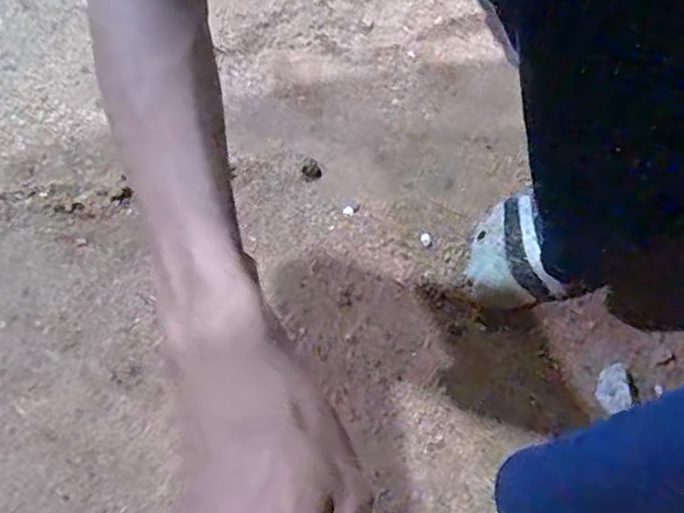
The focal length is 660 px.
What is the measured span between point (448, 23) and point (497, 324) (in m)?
0.333

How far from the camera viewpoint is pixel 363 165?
1.995ft

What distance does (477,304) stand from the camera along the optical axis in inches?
20.87

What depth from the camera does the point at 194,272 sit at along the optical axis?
281 millimetres

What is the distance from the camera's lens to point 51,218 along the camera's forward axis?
0.591 metres

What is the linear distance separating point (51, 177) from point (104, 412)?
243 mm

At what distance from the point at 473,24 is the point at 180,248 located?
1.605 ft

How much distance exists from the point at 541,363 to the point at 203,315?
12.63 inches

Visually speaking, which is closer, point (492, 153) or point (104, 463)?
point (104, 463)

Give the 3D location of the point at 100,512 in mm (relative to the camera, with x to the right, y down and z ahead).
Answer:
(-171, 181, 462)

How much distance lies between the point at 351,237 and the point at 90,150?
0.895 ft

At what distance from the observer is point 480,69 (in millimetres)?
660

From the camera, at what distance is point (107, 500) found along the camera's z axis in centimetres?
46.7

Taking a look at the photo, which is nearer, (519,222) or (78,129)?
(519,222)

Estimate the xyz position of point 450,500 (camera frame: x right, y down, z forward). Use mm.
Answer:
(76, 172, 465)

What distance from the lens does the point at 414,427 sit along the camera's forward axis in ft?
1.606

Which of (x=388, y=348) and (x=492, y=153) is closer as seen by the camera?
(x=388, y=348)

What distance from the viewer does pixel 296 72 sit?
66.9 cm

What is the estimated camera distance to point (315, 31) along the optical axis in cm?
69.3

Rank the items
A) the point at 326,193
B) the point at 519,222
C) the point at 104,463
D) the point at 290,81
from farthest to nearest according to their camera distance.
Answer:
the point at 290,81 → the point at 326,193 → the point at 519,222 → the point at 104,463

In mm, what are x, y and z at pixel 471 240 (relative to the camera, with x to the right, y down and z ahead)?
(110, -14, 557)

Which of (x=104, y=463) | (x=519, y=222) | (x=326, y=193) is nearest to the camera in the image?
(x=104, y=463)

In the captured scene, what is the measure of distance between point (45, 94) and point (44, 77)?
0.028 meters
